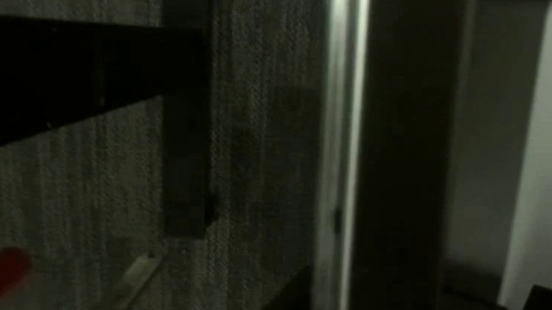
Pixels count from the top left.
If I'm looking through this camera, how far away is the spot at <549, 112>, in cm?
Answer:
In this image, the depth of the spot at <549, 112> is roughly 15.1 centimetres.
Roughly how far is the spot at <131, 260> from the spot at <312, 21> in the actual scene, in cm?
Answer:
Measured in 3D, the distance from the spot at <131, 260> to the spot at <312, 21> is 53.9 centimetres.
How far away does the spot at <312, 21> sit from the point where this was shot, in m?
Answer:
The spot at <312, 21> is at a depth of 0.923 metres.
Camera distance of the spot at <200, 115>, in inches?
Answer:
Relative to the camera, the spot at <200, 115> sits at a depth of 36.8 inches.
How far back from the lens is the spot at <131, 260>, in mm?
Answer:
The spot at <131, 260> has a depth from the camera of 1045 millimetres.
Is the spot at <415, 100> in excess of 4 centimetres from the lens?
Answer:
Yep.
